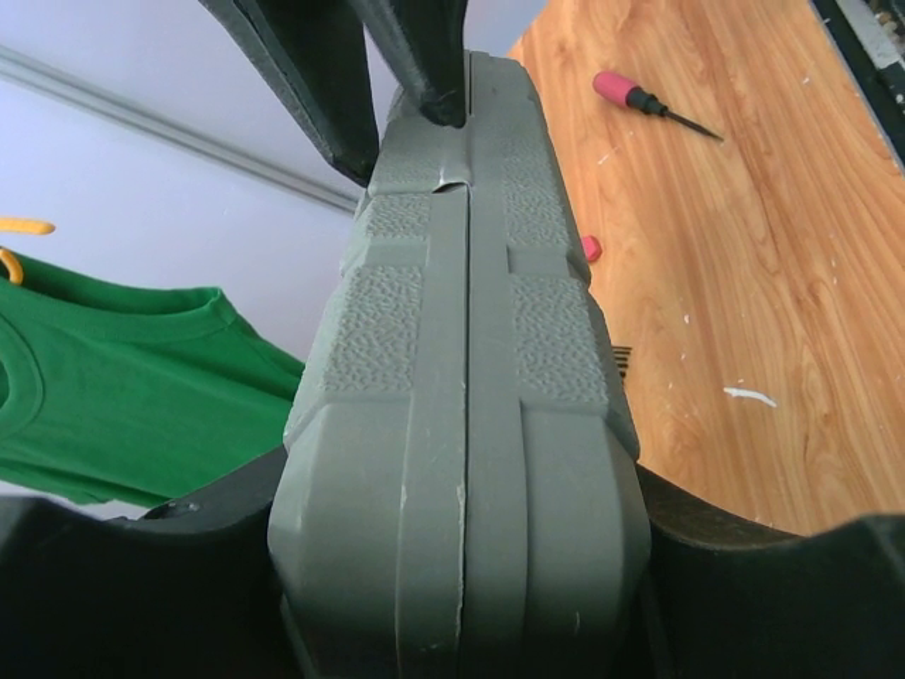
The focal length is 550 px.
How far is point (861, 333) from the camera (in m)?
0.280
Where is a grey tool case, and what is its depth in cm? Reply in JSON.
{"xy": [416, 442], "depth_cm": 6.1}
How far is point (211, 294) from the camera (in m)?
0.466
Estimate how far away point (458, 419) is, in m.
0.064
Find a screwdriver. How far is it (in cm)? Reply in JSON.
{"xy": [620, 91], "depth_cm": 46.9}
